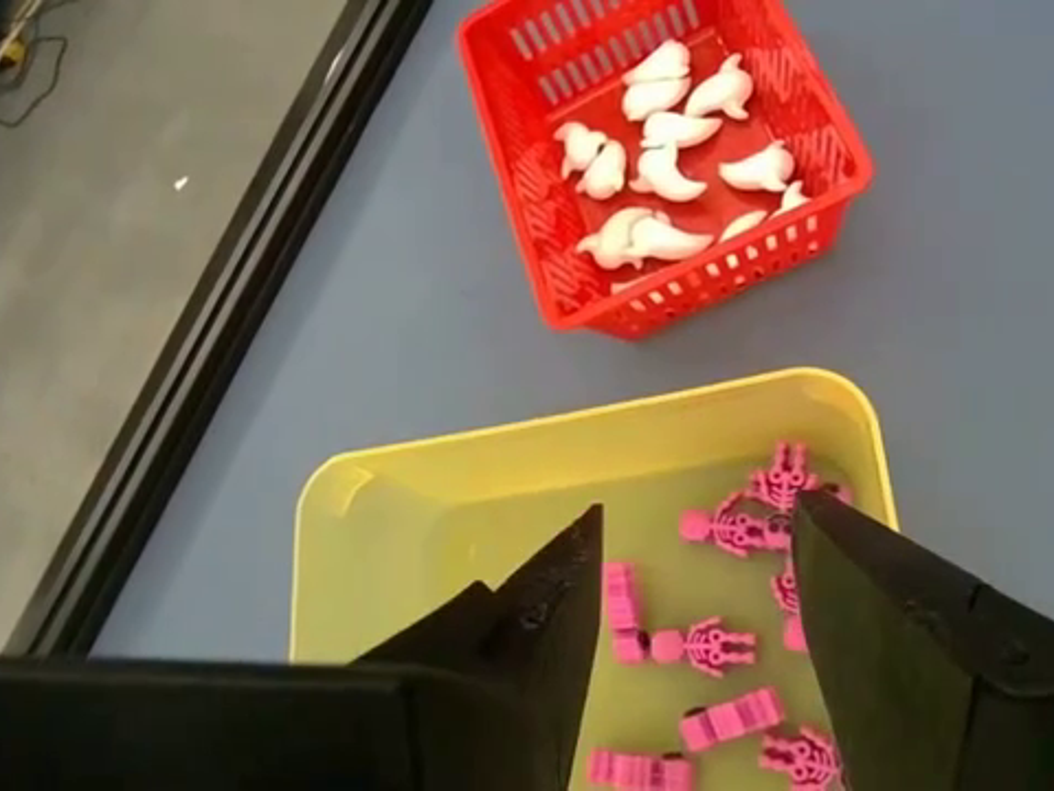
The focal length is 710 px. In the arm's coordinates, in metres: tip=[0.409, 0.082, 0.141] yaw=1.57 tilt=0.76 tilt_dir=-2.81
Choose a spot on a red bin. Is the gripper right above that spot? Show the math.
Red bin: pixel (789, 108)
Where the gripper would land: (775, 603)
Gap right in the picture ≈ 0.023 m
Gap up in the picture ≈ 0.170 m
Picture right, in the arm's axes = (cos(yaw), sin(yaw)) = (cos(1.57), sin(1.57)) = (0.001, 1.000)
Picture up, in the arm's axes = (-sin(yaw), cos(yaw)) = (-1.000, 0.001)
Move = gap right * picture right + gap up * picture up = 0.023 * (0.001, 1.000) + 0.170 * (-1.000, 0.001) = (-0.170, 0.023) m
Target = tip + move = (0.409, 0.082) + (-0.170, 0.023) = (0.239, 0.105) m
Length of the move = sqrt((-0.170)^2 + 0.023^2) = 0.172 m
Lined up (within 0.02 m)? 0.172 >= 0.02, so no
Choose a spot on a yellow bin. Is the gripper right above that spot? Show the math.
Yellow bin: pixel (400, 510)
Where the gripper would land: (775, 603)
Gap right in the picture ≈ -0.134 m
Gap up in the picture ≈ 0.036 m
Picture right, in the arm's axes = (cos(yaw), sin(yaw)) = (cos(1.57), sin(1.57)) = (0.001, 1.000)
Picture up, in the arm's axes = (-sin(yaw), cos(yaw)) = (-1.000, 0.001)
Move = gap right * picture right + gap up * picture up = -0.134 * (0.001, 1.000) + 0.036 * (-1.000, 0.001) = (-0.036, -0.134) m
Target = tip + move = (0.409, 0.082) + (-0.036, -0.134) = (0.373, -0.052) m
Length of the move = sqrt((-0.036)^2 + (-0.134)^2) = 0.139 m
Lined up (within 0.02 m)? 0.139 >= 0.02, so no
